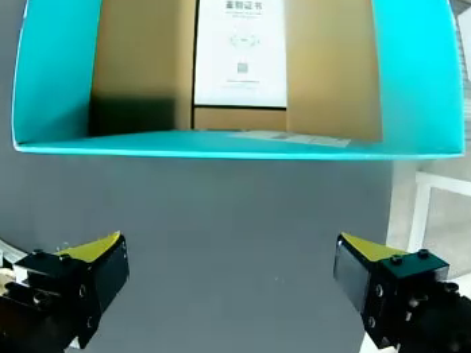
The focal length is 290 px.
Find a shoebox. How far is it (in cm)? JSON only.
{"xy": [212, 28], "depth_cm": 34.7}
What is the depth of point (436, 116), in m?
0.232
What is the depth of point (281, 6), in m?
0.347
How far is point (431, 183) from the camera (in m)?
0.548
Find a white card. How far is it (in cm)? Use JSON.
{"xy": [239, 22], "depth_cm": 34.7}
